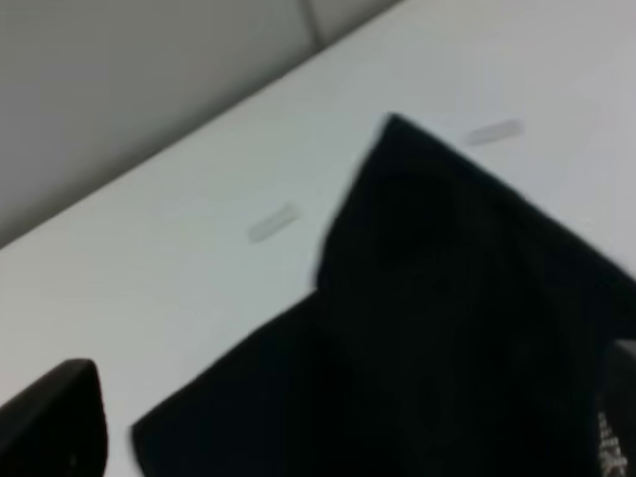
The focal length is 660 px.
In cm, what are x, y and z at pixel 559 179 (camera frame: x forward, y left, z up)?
(32.9, -12.0, 2.9)

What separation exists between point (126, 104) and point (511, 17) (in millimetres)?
264

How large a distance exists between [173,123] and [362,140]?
14.6cm

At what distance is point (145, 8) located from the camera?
1.376 feet

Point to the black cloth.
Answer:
(459, 322)

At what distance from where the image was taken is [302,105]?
1.439 feet

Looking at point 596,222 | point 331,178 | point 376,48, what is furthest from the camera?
point 376,48

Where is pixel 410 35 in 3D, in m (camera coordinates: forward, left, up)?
(0.468, -0.065, 0.144)

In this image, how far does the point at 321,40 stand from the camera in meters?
0.51

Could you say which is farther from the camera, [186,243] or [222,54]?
[222,54]

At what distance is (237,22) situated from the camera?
460 mm

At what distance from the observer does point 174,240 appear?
1.236ft

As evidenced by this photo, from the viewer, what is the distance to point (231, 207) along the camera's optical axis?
38.3cm

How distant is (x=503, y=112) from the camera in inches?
14.86

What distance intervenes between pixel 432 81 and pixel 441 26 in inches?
2.76

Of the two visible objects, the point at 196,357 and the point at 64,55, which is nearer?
the point at 196,357

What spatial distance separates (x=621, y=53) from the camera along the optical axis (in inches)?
15.18

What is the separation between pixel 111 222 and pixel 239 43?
16.0 cm
